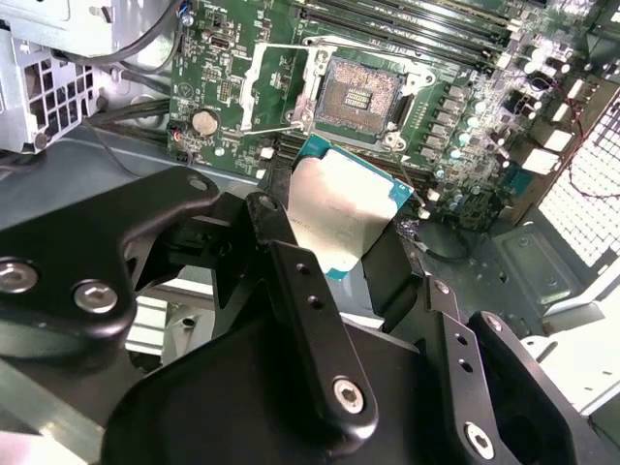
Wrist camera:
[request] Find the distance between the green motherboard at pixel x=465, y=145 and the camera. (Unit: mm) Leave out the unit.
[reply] 320
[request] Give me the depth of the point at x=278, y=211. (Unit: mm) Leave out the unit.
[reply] 110
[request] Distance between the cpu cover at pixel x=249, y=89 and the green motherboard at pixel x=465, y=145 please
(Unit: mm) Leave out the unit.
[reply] 183
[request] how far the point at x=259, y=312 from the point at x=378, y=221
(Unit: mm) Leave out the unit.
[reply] 74
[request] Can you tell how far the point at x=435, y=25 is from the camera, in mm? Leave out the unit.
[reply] 268
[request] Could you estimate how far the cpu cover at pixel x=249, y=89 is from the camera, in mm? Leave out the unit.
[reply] 291
